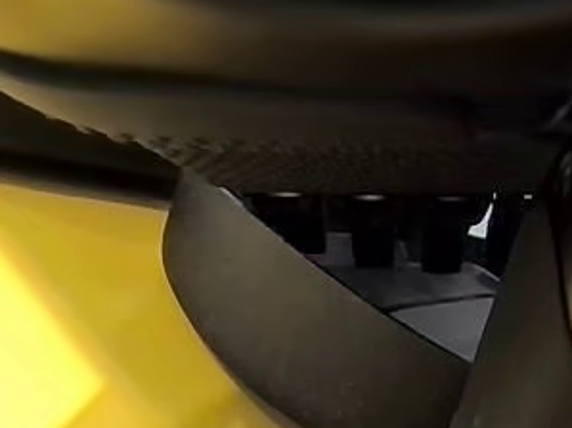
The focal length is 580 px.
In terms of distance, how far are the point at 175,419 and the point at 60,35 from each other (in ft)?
0.296

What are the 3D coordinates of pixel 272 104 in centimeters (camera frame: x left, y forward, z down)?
(0.1, 5.9, -1.0)

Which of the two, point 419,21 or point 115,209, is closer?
point 419,21

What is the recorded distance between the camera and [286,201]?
0.134m

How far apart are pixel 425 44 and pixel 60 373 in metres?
0.108

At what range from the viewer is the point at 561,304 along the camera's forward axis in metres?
0.055

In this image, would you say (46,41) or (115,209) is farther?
(115,209)

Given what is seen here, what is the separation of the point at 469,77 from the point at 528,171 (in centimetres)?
2.1

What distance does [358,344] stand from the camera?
0.392 ft

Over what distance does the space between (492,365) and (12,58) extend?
0.194ft

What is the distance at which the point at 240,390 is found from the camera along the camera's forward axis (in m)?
0.140

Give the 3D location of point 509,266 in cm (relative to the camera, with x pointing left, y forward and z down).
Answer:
(-2.7, 6.8, 0.6)

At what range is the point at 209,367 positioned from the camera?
0.472ft

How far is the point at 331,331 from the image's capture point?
12.2cm

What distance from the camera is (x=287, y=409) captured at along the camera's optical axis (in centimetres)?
13.6

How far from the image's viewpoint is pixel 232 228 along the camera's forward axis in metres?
0.135

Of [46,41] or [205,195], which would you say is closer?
[46,41]

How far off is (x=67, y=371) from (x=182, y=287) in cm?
3.1

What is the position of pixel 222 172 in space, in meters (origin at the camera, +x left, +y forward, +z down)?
(0.008, 0.081, -0.005)

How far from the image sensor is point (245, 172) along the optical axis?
80 millimetres
